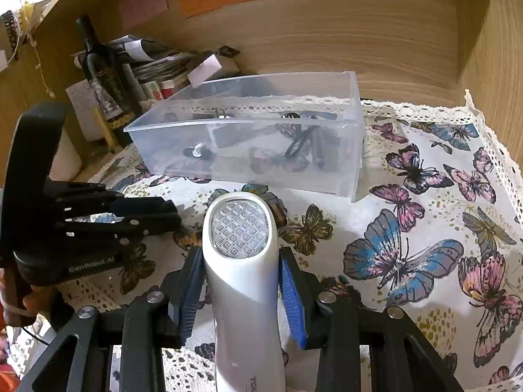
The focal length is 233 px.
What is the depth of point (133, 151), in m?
0.371
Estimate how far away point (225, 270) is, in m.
0.094
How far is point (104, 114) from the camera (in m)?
0.364
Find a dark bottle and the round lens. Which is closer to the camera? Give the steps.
Dark bottle: pixel (102, 72), depth ≈ 31.2 cm
Round lens: pixel (240, 228), depth ≈ 10.9 cm
Depths: 10.9 < 31.2
Closer to the camera: round lens
